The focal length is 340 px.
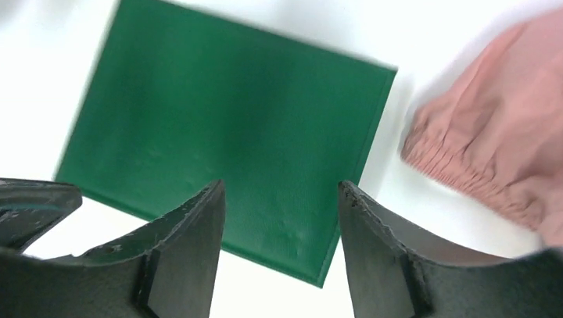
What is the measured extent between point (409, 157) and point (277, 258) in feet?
0.488

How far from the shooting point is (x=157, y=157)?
0.843ft

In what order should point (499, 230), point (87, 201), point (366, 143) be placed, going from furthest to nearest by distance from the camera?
point (87, 201), point (499, 230), point (366, 143)

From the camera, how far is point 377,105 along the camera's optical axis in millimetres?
245

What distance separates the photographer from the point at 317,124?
0.248 metres

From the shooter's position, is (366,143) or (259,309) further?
(259,309)

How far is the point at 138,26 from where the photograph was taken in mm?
262

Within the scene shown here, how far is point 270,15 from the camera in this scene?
1.126ft

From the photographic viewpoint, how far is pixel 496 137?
0.860 ft

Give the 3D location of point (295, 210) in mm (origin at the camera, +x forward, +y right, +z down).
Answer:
(248, 11, 37)

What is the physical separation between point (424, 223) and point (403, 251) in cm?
27.6

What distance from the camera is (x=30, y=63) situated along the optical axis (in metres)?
0.367

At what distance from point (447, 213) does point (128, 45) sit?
318 millimetres

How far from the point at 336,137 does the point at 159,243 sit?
0.184 meters

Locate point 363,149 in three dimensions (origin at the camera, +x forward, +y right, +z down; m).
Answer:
(0.245, 0.060, -0.007)

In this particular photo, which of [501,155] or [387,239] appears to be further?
[501,155]

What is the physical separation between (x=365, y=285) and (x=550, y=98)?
0.234 metres

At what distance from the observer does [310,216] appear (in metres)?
0.247

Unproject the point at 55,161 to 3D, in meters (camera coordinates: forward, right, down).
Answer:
(0.362, -0.242, 0.002)

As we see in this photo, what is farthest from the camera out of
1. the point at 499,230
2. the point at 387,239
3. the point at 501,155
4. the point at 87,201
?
the point at 87,201

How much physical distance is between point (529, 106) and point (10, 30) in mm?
512

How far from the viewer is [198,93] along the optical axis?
0.839 feet

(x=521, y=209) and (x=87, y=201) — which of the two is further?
(x=87, y=201)
